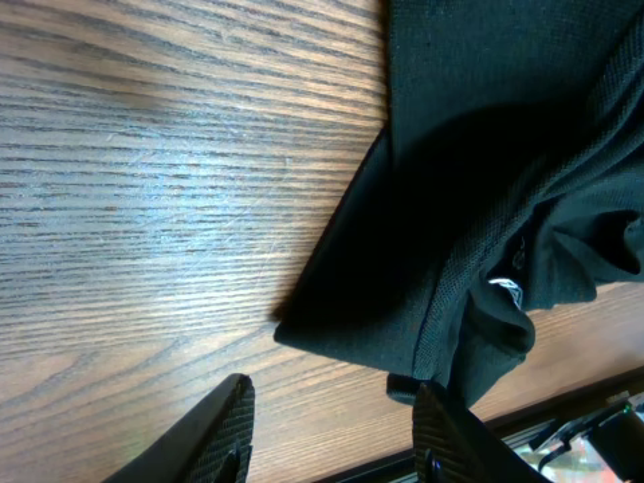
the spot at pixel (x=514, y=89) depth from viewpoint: 12 cm
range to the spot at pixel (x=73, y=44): 9 cm
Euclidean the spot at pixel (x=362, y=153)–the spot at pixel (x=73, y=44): 8 cm
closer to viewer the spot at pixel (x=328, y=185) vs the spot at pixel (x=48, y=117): The spot at pixel (x=48, y=117)
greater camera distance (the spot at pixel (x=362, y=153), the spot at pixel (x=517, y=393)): The spot at pixel (x=517, y=393)
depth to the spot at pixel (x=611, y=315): 35 cm
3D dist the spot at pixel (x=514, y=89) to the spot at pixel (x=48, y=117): 12 cm
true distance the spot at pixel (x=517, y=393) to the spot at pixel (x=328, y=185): 35 cm
